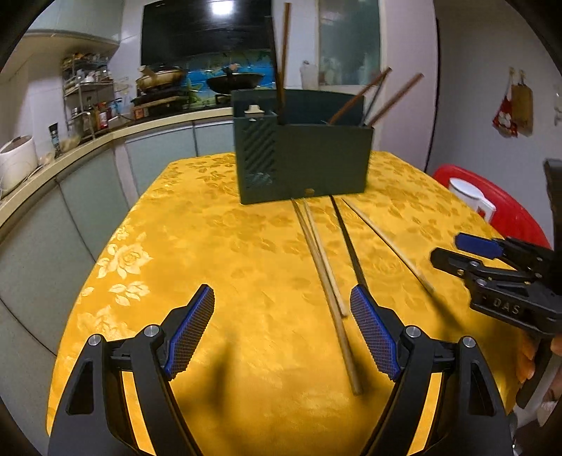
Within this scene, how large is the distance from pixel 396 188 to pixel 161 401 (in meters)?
0.437

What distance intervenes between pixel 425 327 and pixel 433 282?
6.1cm

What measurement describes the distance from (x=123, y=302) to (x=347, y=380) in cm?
20.7

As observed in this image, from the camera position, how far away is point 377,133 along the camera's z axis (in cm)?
76.4

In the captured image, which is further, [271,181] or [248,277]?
[271,181]

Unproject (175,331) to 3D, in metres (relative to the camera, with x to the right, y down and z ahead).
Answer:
(-0.043, 0.040, 0.075)

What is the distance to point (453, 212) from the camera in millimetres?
304

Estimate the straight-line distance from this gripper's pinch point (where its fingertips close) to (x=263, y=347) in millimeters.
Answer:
52

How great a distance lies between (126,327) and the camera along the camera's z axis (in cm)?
14.3

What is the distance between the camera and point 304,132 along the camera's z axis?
0.862 feet

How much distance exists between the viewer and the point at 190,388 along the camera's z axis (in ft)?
0.364

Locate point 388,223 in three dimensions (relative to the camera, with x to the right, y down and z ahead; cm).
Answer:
(14.9, -1.4, 27.2)

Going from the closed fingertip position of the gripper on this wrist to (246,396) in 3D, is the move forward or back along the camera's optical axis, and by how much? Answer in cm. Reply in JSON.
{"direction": "back", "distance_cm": 2.0}

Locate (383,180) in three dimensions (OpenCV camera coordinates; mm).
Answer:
(209, -108, 398)

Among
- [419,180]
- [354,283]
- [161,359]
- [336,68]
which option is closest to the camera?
[161,359]

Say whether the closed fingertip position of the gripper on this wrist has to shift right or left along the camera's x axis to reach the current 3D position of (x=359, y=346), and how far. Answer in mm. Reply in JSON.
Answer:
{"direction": "right", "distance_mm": 60}

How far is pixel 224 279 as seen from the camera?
0.197m

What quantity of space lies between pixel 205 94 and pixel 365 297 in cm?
154.3

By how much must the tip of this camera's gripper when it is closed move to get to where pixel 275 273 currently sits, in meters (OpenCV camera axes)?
(-0.005, 0.003, 0.074)

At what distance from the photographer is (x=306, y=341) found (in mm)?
146

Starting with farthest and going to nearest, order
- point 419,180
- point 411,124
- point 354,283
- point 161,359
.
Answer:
point 411,124
point 419,180
point 354,283
point 161,359

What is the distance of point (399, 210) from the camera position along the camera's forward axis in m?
0.302

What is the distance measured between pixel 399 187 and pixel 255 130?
0.296 m

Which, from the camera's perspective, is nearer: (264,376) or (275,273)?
(264,376)

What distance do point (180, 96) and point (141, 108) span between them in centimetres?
21.8

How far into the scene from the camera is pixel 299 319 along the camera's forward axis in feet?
0.533

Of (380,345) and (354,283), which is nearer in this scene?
(380,345)
